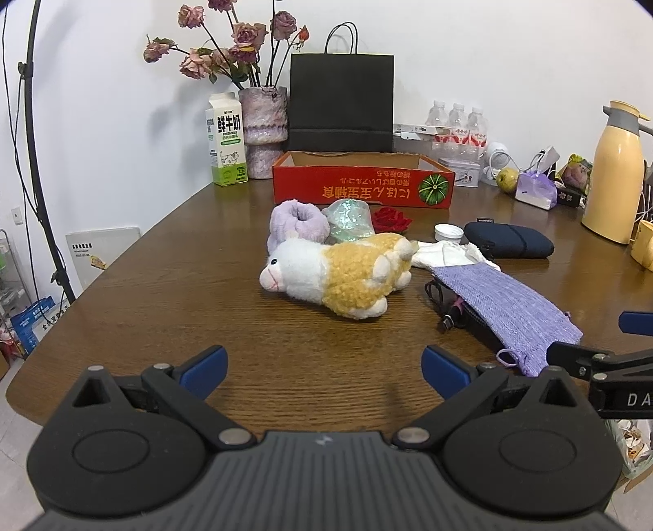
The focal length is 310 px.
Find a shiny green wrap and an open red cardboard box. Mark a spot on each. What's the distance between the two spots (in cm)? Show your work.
Shiny green wrap: at (351, 218), depth ≈ 33.2 cm
Open red cardboard box: at (363, 185), depth ≈ 51.5 cm
Gap across the image ≈ 9.9 cm
Depth gap = 51.5 - 33.2 = 18.3 cm
Straight-line distance = √(gap across the image² + depth gap²) = √(9.9² + 18.3²) = 20.8 cm
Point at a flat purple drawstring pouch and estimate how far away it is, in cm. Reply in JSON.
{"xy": [510, 311], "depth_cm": 22.2}
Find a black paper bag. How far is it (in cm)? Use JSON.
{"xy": [341, 103], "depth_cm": 65.8}
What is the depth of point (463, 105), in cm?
71.6
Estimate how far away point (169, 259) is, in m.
0.355
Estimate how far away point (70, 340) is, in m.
0.212
